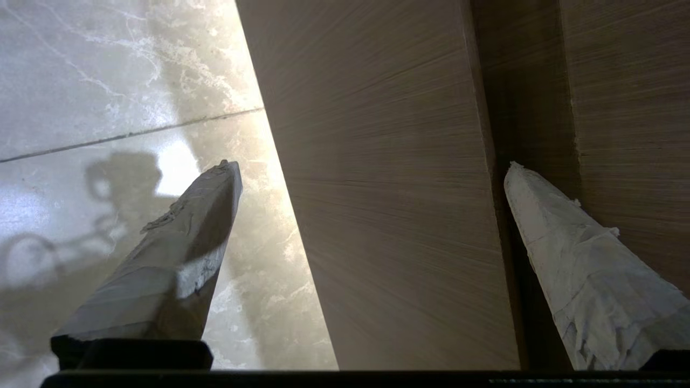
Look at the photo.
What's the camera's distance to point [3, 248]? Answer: About 16.3 inches.
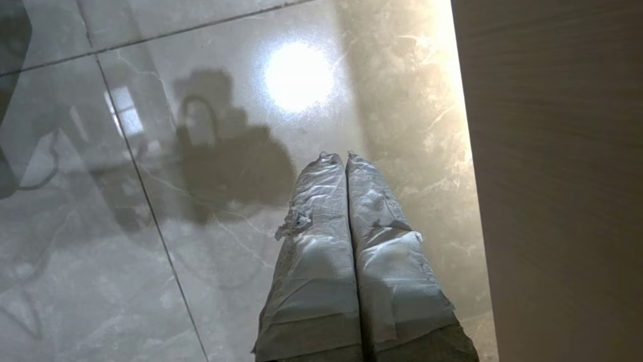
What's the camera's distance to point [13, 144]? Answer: About 21.6 inches.
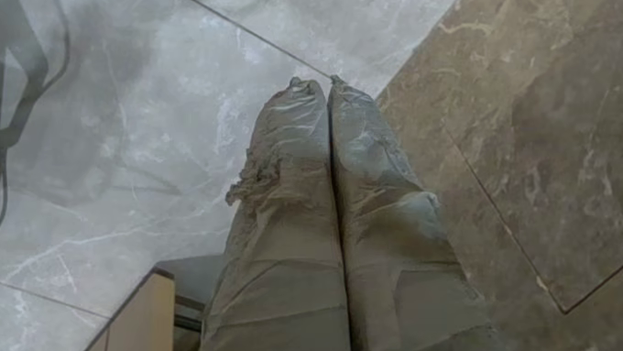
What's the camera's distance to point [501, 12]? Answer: About 27.6 inches.
